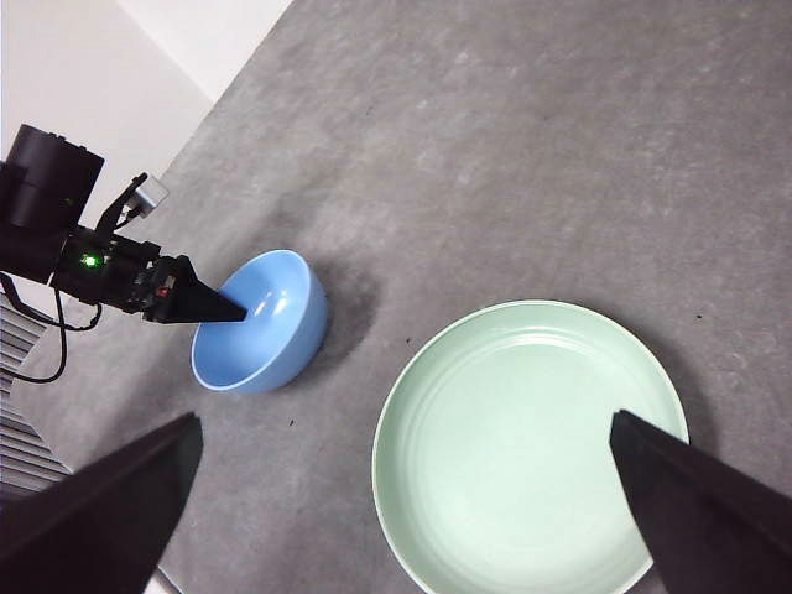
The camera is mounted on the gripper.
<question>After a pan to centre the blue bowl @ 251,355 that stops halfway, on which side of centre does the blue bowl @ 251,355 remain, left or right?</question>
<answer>left</answer>
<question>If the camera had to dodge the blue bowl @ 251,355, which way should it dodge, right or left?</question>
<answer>right</answer>
